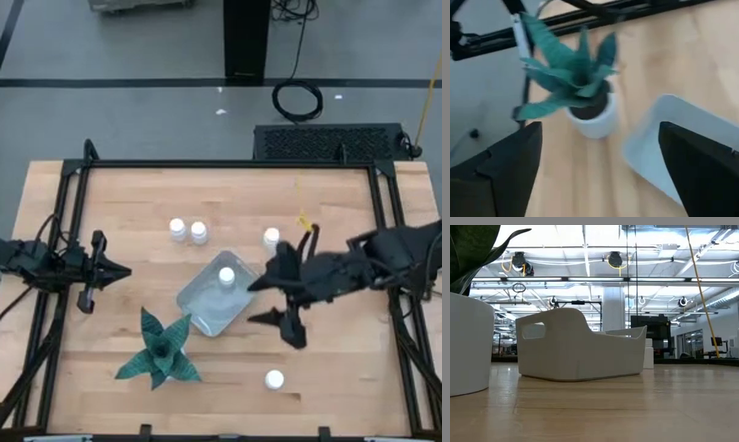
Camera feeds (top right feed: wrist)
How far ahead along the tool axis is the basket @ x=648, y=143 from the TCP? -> 0.266 m
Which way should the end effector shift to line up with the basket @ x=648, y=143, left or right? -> right
